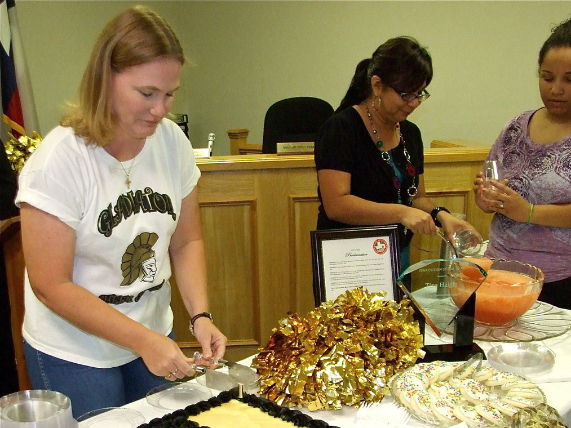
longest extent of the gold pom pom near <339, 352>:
0.3 m.
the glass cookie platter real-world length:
0.3 m.
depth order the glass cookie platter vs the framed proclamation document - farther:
The framed proclamation document.
